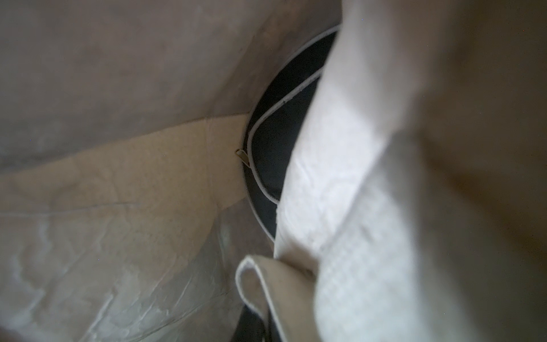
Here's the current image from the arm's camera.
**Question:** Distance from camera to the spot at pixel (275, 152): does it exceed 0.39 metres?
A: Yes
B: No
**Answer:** B: No

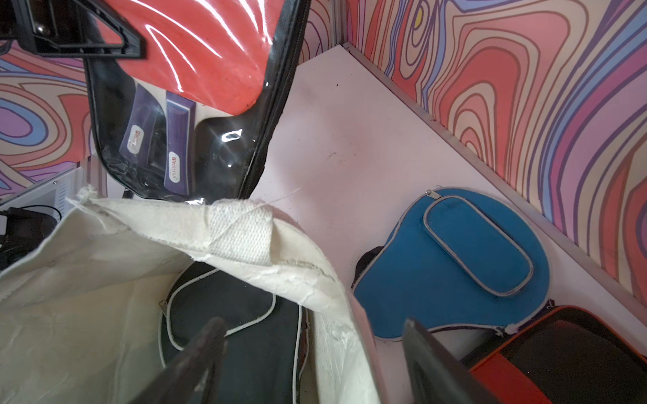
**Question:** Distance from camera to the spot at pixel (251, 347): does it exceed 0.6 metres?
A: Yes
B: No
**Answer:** B: No

